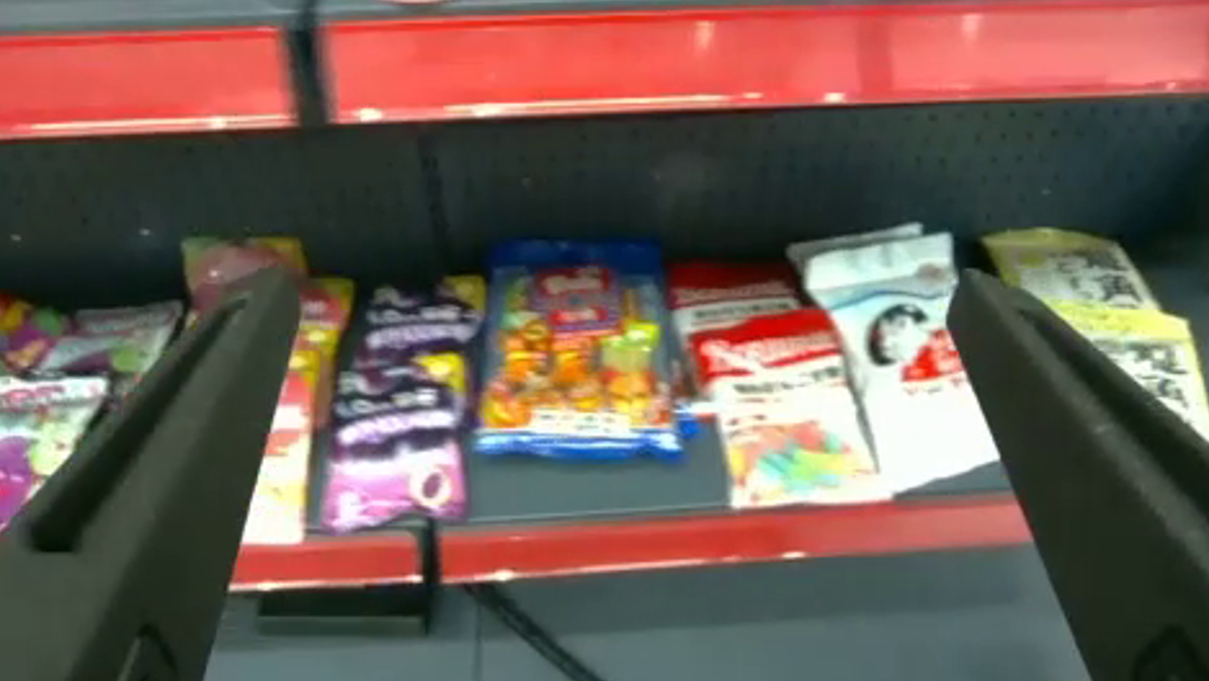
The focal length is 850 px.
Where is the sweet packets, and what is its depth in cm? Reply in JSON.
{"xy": [568, 346], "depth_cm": 70.2}
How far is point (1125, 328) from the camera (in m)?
0.735
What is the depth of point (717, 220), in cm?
79.5
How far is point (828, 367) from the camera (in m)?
0.671
